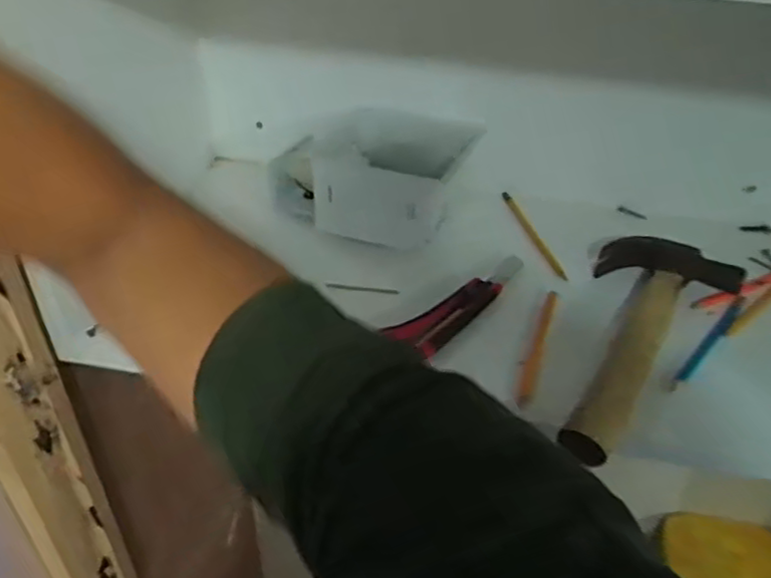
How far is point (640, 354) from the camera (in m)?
0.569
